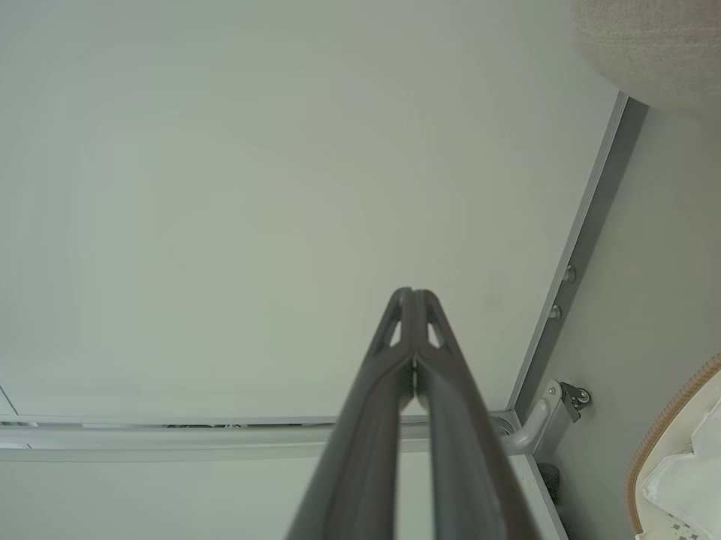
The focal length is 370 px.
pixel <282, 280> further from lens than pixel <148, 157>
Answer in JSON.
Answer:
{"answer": true}
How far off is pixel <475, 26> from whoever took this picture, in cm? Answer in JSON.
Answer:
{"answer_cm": 50.7}
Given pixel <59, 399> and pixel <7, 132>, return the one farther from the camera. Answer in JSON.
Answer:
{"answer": "pixel <59, 399>"}
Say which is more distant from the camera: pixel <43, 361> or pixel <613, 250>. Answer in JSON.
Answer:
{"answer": "pixel <43, 361>"}
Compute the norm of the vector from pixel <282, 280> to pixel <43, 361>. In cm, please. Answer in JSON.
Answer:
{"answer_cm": 50.9}
